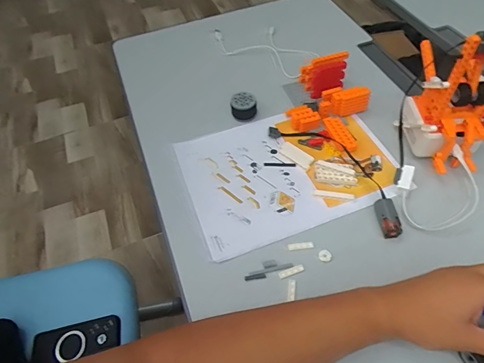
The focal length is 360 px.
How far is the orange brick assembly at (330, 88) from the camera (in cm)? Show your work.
Opposite edges: (317, 57), (351, 114)
Physical size ≈ 10.9 cm
Size in the image = √((351 − 317)² + (114 − 57)²) = 66 px
Distance = focal length × physical size / size in the image = 360 × 10.9 / 66 = 59.5 cm
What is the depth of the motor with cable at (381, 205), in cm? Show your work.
Opposite edges: (274, 126), (398, 236)
Physical size ≈ 23.8 cm
Size in the image = √((398 − 274)² + (236 − 126)²) = 166 px
Distance = focal length × physical size / size in the image = 360 × 23.8 / 166 = 51.6 cm
